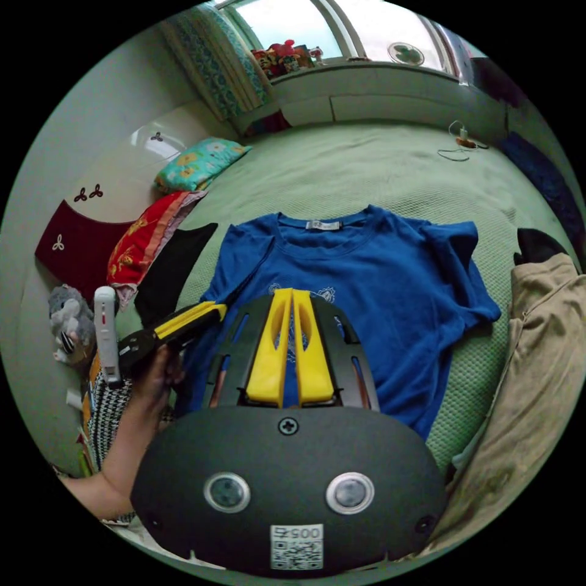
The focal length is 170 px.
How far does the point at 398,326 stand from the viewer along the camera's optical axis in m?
0.204

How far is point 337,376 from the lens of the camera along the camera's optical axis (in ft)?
0.213

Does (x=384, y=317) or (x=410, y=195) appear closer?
(x=384, y=317)

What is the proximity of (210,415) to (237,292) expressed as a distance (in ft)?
0.973

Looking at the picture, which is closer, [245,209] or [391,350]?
[391,350]

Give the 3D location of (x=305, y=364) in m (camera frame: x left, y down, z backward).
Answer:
(-0.006, 0.030, -0.071)

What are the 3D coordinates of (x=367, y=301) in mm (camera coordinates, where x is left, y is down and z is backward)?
(-111, 8, -237)

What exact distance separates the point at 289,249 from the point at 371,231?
162 mm

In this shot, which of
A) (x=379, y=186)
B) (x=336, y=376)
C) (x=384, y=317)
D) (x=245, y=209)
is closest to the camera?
(x=336, y=376)

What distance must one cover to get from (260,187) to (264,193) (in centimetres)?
7.2

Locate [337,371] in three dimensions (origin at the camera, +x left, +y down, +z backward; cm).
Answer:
(-1.9, 3.2, -6.7)

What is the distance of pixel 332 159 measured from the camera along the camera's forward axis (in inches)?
19.24

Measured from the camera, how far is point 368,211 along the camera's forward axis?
0.300 meters

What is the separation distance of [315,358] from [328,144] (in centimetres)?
90.0

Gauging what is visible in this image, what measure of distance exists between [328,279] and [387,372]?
0.166 metres

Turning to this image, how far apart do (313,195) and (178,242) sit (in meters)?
0.484

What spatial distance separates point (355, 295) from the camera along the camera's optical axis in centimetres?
24.8

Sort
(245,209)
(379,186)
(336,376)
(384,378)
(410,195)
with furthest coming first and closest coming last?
1. (245,209)
2. (379,186)
3. (410,195)
4. (384,378)
5. (336,376)

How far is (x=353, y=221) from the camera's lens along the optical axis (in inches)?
12.15

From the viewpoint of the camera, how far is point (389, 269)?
0.244 m

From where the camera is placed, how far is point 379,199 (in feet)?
1.049

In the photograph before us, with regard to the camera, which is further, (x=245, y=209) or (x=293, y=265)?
(x=245, y=209)

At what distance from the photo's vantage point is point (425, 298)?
0.195 meters
